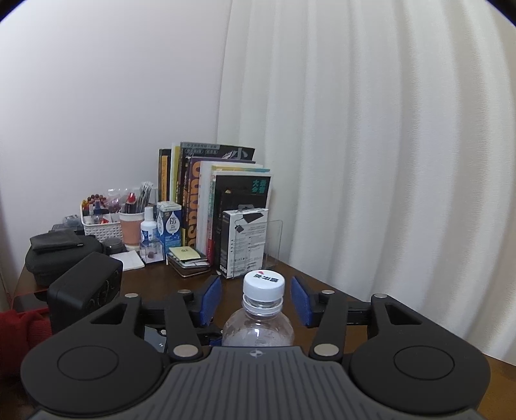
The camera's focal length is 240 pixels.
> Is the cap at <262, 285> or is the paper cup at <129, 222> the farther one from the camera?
The paper cup.
